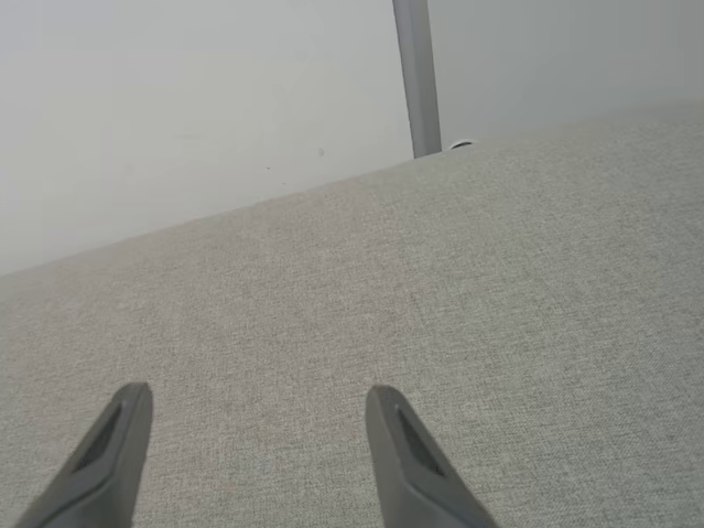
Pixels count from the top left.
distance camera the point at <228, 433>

Approximately 23.0 cm.

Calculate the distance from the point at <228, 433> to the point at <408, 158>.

roughly 48.0 cm

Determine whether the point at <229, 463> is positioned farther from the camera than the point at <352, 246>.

No

